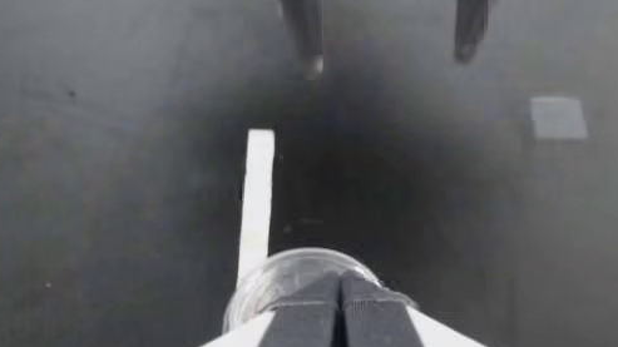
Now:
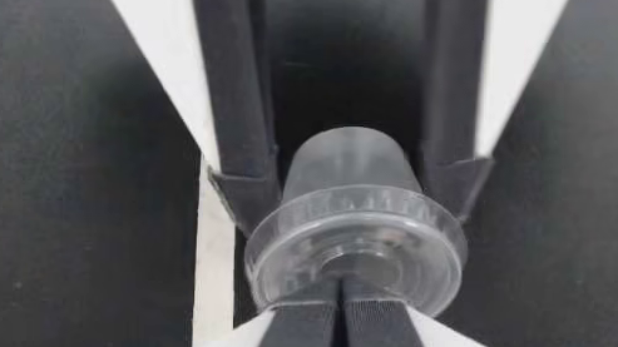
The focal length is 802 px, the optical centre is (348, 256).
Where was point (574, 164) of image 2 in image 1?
[535, 307]
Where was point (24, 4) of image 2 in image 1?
[98, 170]
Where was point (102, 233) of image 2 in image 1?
out of view
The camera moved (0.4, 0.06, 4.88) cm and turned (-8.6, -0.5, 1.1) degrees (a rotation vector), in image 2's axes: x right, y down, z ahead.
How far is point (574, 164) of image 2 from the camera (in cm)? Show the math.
In image 1: (535, 307)
Lens distortion: small
Without the rotation = (535, 307) rotated by (8.6, 0.5, -1.1) degrees = (543, 183)
Parallax in x = 543 - 574 = -31 px
Pixels from centre = 543 - 348 = 195 px
Depth = (focal length * move right - pixels from centre * move ahead) / parallax = (802 * 0.4 - 195 * 4.88) / (-31) = (320.8 - 951.6) / (-31) = -630.8 / (-31) = 20.3 cm
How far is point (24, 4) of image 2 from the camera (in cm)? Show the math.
In image 1: (98, 170)
Lens distortion: small
Without the rotation = (98, 170) rotated by (8.6, 0.5, -1.1) degrees = (96, 51)
Parallax in x = 96 - 24 = 72 px
Pixels from centre = 96 - 348 = -252 px
Depth = (focal length * move right - pixels from centre * move ahead) / parallax = (802 * 0.4 - (-252) * 4.88) / 72 = (320.8 - (-1229.76)) / 72 = 1550.56 / 72 = 21.5 cm
